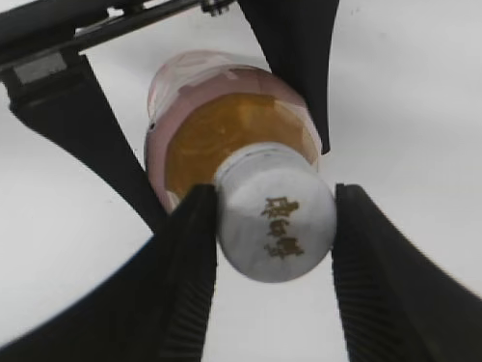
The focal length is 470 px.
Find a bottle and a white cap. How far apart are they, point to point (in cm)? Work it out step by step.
Bottle: at (231, 128), depth ~ 14.4 cm
White cap: at (278, 218), depth ~ 11.1 cm
Gap in the image plane ~ 2.5 cm
Depth gap = 14.4 - 11.1 = 3.3 cm
Distance = sqrt(gap in the image plane**2 + depth gap**2) = sqrt(2.5**2 + 3.3**2) = 4.1 cm
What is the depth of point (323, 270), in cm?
37.0
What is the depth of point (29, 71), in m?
0.140
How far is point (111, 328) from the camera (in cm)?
6.5
